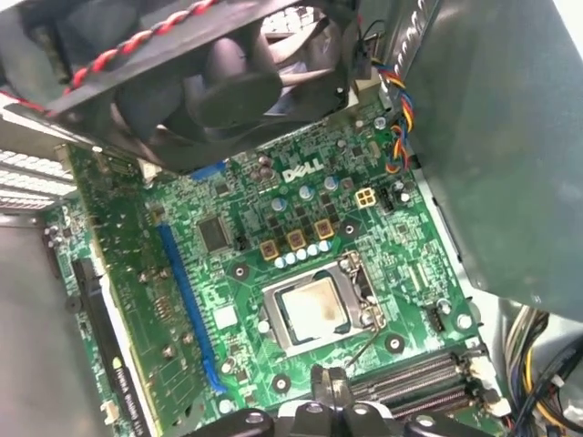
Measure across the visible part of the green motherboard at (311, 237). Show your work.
True size ≈ 18.2 cm
Opposite edges: (112, 296), (425, 204)
Size in pixels = √((425 - 112)² + (296 - 204)²) = 326 px
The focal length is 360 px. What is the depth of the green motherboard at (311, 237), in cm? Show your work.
Depth = focal length · true size / size in pixels = 360 · 18.2 / 326 = 20.1 cm
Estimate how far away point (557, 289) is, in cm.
13.6
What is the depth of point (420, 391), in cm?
21.5
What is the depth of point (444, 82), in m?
0.159
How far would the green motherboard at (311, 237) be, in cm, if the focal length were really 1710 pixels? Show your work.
Depth = focal length · true size / size in pixels = 1710 · 18.2 / 326 = 95.5 cm
